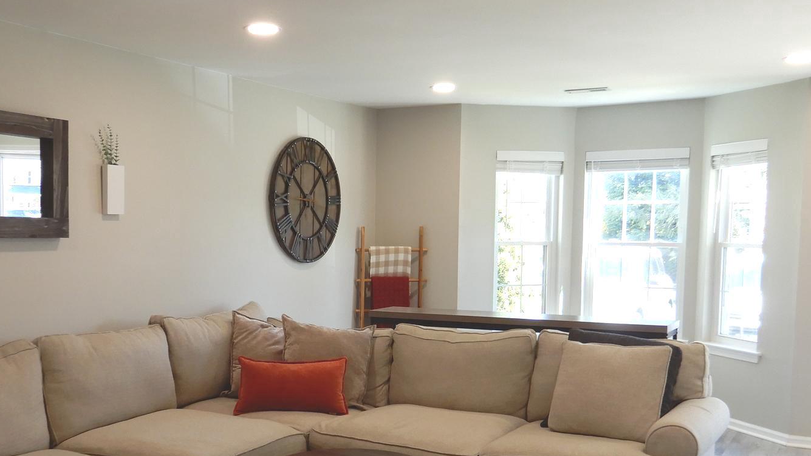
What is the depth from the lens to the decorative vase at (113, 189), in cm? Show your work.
Edge pixels: (113, 164), (113, 215)
True size across the view: about 28.6 cm
Size in the image = 215 - 164 = 51 px
Focal length: about 860 px
Distance from the camera = focal length * true size / size in the image = 860 * 28.6 / 51 = 482.3 cm
